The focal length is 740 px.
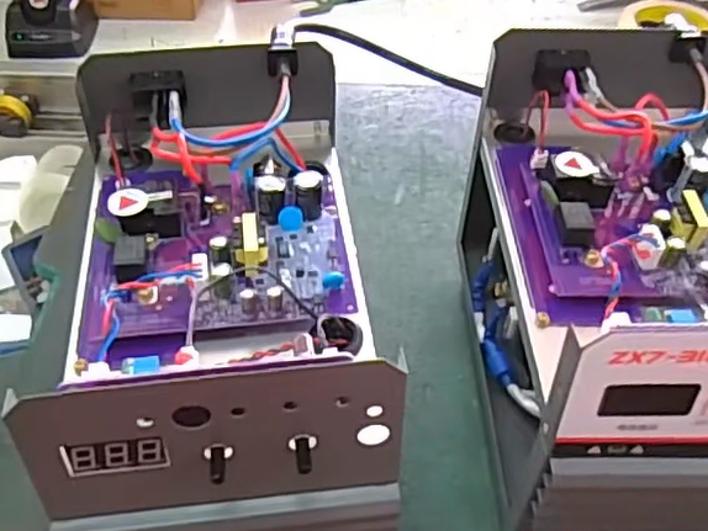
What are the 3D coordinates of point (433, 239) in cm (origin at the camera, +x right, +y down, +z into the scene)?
(6.3, -2.2, 59.4)

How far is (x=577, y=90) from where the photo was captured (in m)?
0.428

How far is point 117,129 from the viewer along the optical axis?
0.441 metres

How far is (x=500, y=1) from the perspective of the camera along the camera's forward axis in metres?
0.850

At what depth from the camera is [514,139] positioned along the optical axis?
47.4cm

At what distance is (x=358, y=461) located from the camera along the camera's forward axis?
31.5 cm

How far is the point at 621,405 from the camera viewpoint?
12.74 inches

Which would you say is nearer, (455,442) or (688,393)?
(688,393)

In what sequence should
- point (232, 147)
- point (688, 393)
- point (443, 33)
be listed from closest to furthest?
point (688, 393) → point (232, 147) → point (443, 33)

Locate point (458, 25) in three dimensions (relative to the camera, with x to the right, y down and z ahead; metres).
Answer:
(0.118, -0.273, 0.817)

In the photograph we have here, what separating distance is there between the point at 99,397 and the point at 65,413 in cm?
1.4

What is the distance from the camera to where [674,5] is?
78.8cm

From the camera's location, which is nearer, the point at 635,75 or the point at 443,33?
the point at 635,75

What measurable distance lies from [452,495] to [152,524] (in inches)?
7.69

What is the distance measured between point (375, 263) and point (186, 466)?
0.295 meters

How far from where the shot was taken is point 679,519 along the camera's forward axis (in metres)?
0.407

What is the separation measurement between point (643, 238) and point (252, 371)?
0.700 feet

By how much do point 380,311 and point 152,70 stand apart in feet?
0.773

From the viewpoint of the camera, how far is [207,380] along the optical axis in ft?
0.939

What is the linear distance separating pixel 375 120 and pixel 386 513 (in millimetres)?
431

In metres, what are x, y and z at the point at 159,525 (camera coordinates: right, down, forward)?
(-0.085, 0.113, 0.331)

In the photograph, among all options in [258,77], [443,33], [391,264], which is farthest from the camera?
[443,33]

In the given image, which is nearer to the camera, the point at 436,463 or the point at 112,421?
the point at 112,421
